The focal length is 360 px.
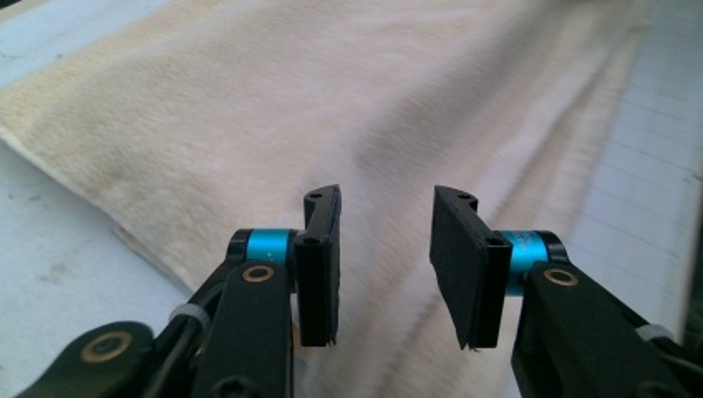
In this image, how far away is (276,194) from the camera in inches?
7.30

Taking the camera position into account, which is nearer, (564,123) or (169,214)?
(169,214)

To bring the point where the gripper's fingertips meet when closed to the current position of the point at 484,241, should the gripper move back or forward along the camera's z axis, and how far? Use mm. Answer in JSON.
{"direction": "back", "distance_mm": 37}

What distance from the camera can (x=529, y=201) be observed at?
0.18m

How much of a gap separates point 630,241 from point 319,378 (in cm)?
15.7

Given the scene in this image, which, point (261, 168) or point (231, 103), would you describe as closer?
point (261, 168)

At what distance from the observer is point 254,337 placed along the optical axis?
0.06 m

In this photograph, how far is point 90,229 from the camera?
18.3 centimetres

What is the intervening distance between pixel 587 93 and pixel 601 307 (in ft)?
0.72

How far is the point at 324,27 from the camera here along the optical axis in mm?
274

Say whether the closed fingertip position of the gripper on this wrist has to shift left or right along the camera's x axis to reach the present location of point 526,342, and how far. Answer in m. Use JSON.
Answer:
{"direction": "right", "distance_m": 0.026}

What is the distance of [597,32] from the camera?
26.9 centimetres

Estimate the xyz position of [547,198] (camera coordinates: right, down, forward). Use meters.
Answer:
(0.102, -0.001, 0.186)

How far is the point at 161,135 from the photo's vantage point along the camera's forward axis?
0.20m

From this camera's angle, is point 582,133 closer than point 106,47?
Yes

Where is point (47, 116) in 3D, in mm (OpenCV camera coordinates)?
(-173, -47, 203)

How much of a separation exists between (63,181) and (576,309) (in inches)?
8.82

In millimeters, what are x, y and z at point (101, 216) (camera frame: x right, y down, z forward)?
(-132, 9, 188)

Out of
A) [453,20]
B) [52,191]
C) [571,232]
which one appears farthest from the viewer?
[453,20]

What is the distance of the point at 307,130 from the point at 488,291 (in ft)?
0.52

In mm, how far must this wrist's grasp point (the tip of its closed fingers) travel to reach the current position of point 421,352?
66

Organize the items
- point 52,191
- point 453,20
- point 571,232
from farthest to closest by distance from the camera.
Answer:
point 453,20 → point 52,191 → point 571,232

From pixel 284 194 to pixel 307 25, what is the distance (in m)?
0.16

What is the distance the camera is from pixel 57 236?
18.2 centimetres

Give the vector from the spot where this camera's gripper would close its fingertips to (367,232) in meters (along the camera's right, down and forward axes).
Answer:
(-0.002, 0.009, 0.063)

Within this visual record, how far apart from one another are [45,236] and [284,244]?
6.80 inches

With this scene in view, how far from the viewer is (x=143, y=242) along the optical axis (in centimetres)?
17.4
